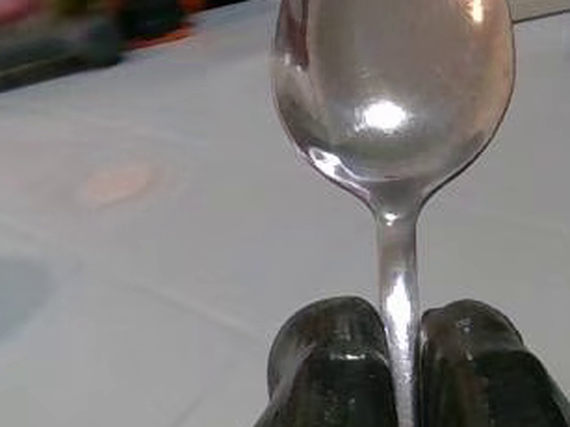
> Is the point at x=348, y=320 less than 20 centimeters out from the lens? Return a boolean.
True
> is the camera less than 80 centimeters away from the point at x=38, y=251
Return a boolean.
True
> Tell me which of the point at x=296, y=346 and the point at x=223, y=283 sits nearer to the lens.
It's the point at x=296, y=346.
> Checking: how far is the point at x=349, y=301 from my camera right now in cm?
I'd estimate 10 centimeters.
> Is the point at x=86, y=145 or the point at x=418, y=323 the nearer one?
I'd say the point at x=418, y=323.
